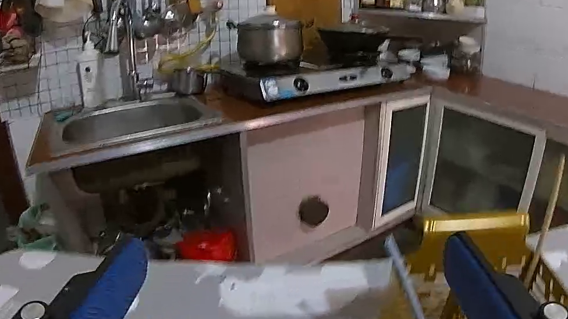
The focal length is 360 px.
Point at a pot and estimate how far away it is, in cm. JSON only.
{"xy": [268, 38], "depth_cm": 121.4}
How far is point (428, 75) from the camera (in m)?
1.635
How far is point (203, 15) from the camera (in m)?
1.395
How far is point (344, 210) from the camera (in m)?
1.491
